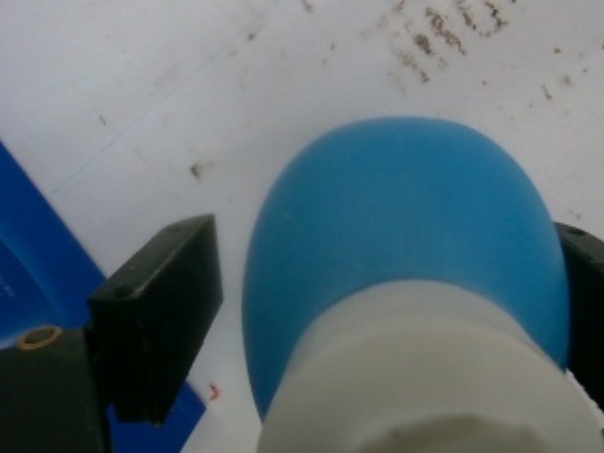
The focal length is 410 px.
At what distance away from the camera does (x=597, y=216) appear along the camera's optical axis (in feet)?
0.66

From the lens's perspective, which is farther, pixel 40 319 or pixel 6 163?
pixel 6 163

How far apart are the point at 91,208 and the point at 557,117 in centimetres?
25.7

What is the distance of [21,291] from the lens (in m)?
0.20

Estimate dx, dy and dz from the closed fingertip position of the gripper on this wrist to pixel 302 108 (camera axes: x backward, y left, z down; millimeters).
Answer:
(-101, 16, -69)

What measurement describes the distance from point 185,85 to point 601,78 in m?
0.21

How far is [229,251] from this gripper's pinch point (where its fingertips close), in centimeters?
13.7

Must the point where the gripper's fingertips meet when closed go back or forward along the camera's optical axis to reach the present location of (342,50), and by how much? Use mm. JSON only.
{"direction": "forward", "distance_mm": 93}

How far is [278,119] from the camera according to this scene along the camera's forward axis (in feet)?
0.71

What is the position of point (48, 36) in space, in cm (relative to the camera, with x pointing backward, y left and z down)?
(-22.7, 13.5, -10.1)

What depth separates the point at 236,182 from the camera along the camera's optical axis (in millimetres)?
227

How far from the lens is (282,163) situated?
22.2 centimetres

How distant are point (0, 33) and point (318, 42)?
0.17 m

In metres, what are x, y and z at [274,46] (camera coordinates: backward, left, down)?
(-0.210, 0.014, -0.092)

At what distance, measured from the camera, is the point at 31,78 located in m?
0.23

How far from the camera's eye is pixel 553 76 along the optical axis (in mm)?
192

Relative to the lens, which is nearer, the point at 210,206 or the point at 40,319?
the point at 40,319

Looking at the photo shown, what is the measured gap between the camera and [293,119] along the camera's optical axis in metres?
0.22

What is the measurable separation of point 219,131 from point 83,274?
0.365 feet

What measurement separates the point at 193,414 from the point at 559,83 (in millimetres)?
270

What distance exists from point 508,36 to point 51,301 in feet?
0.85

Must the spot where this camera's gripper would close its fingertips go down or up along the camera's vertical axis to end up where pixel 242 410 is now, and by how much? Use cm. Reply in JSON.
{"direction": "down", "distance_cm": 10.7}

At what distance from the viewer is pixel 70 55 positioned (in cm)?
22.7

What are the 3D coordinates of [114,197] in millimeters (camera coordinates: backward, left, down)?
(-240, 106, -17)

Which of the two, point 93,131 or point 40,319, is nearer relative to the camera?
point 40,319
